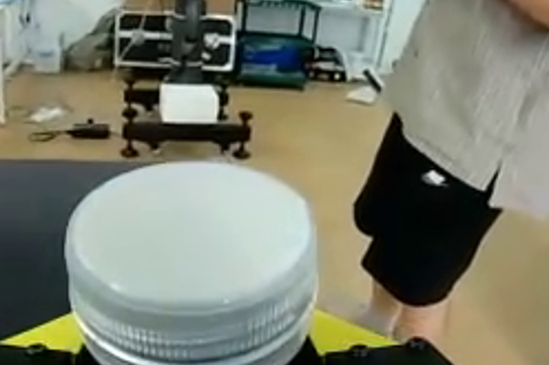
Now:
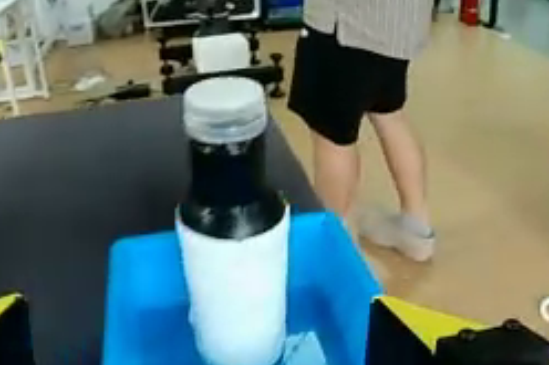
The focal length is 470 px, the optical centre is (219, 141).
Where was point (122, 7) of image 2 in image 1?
[95, 40]
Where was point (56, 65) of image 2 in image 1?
[17, 90]
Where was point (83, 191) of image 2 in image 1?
[2, 278]
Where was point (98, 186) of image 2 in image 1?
[22, 276]
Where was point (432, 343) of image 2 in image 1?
on the gripper
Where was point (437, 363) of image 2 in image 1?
on the gripper
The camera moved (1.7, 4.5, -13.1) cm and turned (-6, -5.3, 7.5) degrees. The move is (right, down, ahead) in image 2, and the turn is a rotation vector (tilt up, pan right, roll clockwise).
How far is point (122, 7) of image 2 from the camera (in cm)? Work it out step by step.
Match in image 1: (95, 40)
Lens distortion: too large to triangulate
Depth ≈ 405.6 cm
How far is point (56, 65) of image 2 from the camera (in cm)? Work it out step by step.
Match in image 1: (17, 90)
Lens distortion: too large to triangulate
Depth ≈ 355.3 cm
